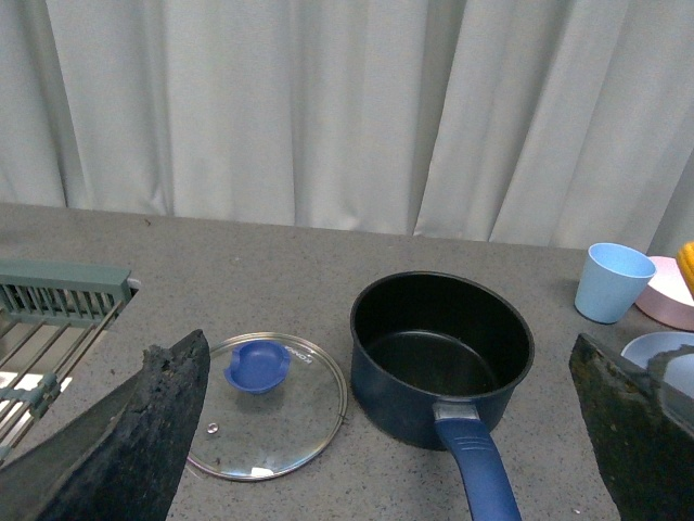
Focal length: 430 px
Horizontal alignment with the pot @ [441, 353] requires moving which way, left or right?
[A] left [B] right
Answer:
B
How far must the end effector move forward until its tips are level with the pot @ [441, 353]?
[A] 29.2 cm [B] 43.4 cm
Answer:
A
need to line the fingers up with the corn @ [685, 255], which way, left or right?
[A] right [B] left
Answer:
A
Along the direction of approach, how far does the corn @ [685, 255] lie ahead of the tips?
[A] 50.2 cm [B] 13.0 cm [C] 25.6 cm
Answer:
C
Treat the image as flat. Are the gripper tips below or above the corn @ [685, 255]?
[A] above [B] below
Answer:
B
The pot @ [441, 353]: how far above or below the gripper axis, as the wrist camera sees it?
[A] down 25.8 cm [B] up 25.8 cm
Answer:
A
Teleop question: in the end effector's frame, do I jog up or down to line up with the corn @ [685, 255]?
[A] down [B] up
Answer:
A
